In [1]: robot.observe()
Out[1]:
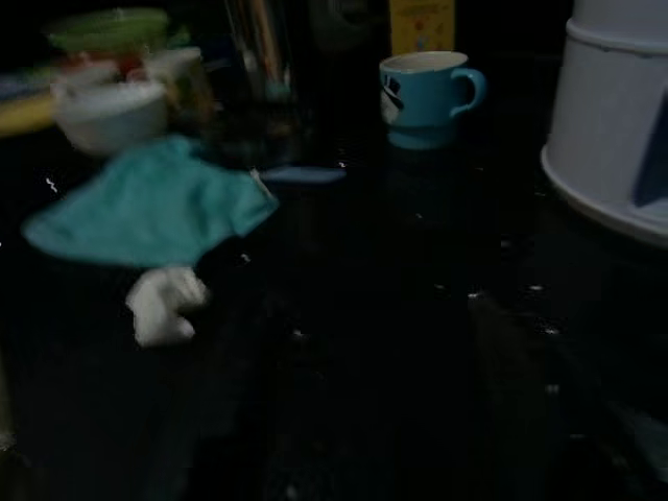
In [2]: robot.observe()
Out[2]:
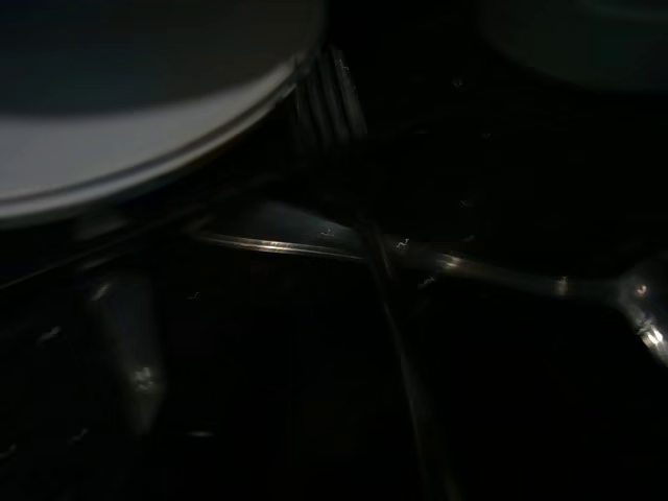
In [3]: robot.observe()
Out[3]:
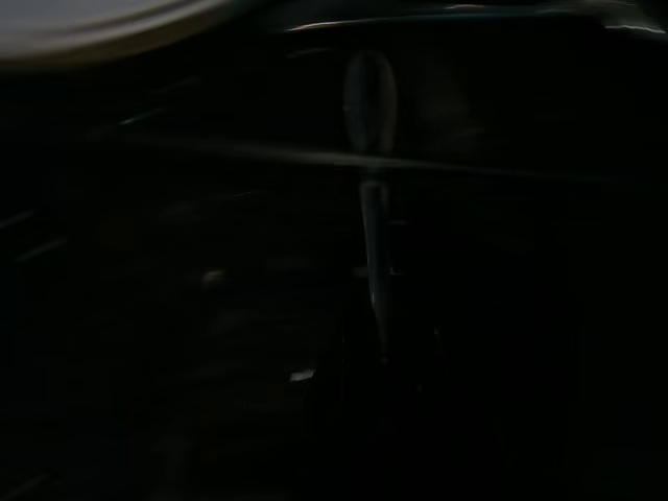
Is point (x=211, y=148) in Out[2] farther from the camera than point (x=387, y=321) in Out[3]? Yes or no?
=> yes
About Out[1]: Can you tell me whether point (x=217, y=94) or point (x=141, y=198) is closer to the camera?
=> point (x=141, y=198)
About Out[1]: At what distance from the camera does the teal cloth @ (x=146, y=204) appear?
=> 13.8 in
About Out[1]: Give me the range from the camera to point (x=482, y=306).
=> 5.1 in
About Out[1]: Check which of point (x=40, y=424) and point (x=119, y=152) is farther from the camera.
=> point (x=119, y=152)
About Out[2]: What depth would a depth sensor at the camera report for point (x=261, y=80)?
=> 5.3 in
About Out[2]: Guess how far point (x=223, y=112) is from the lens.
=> 5.1 in
